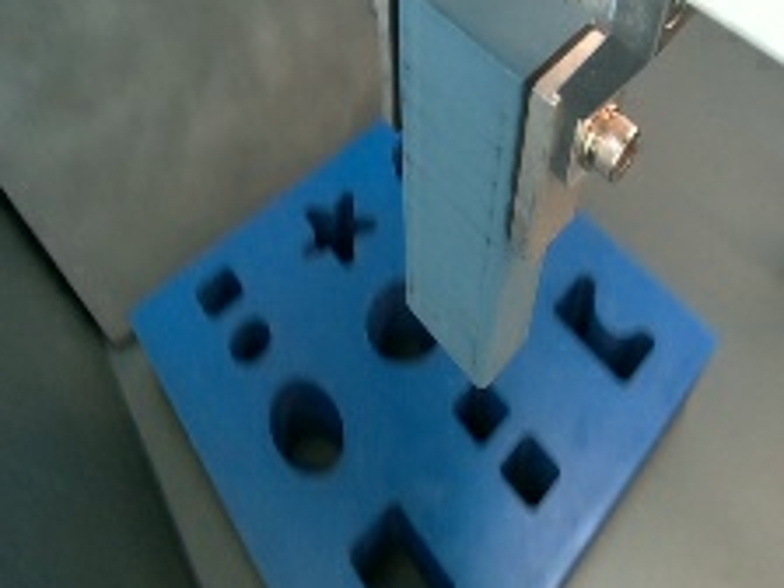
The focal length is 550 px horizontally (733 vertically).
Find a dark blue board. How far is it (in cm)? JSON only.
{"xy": [355, 467], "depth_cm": 25.6}
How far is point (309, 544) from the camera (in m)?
0.239
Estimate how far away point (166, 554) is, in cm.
26.9
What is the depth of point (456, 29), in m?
0.117
